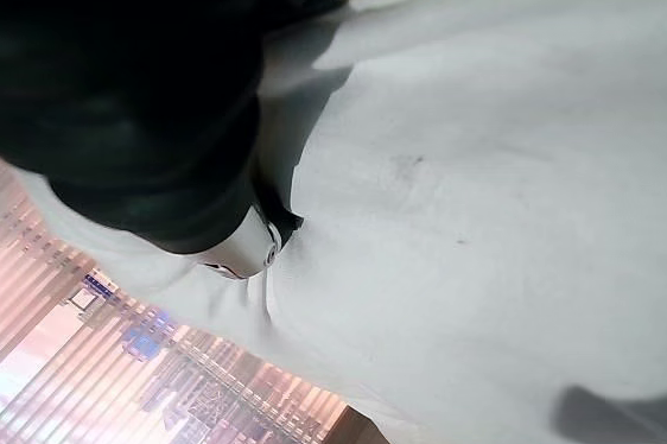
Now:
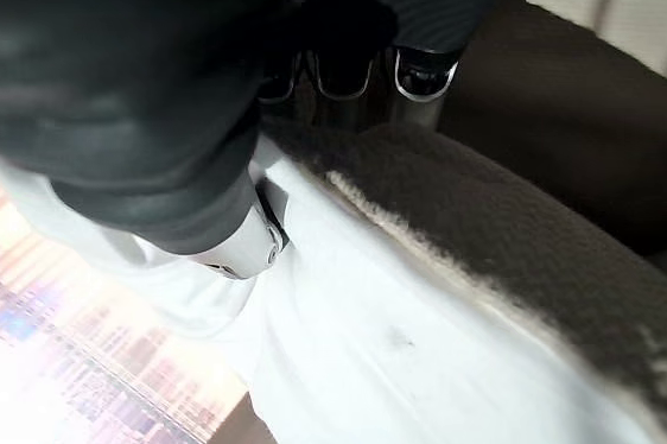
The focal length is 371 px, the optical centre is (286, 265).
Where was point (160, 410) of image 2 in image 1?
[269, 418]
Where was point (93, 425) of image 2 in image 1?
[211, 432]
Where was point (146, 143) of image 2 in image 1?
on the gripper
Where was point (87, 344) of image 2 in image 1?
[202, 357]
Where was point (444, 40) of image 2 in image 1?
moved
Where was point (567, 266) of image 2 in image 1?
out of view
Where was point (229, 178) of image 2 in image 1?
on the gripper
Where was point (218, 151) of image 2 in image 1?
on the gripper
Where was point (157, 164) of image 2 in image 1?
on the gripper
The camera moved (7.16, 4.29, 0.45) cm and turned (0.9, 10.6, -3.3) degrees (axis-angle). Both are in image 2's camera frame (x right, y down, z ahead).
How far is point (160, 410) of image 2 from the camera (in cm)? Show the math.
Match in image 1: (269, 418)
Lens distortion: small
With the camera's turn undone = (269, 418) rotated by (-0.9, -10.6, 3.3) degrees = (189, 426)
Shift in x = 189 - 160 = 29 px
Pixels from centre = 189 - 286 = -97 px
Depth = (focal length * move right - pixels from centre * move ahead) / shift = (371 * 7.16 - (-97) * 0.45) / 29 = (2656.36 - (-43.65)) / 29 = 2700.01 / 29 = 93.1 cm
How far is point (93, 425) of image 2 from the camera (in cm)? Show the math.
Match in image 1: (211, 432)
Lens distortion: small
With the camera's turn undone = (211, 432) rotated by (-0.9, -10.6, 3.3) degrees = (124, 442)
Shift in x = 124 - 93 = 31 px
Pixels from centre = 124 - 286 = -162 px
Depth = (focal length * move right - pixels from centre * move ahead) / shift = (371 * 7.16 - (-162) * 0.45) / 31 = (2656.36 - (-72.9)) / 31 = 2729.26 / 31 = 88.0 cm
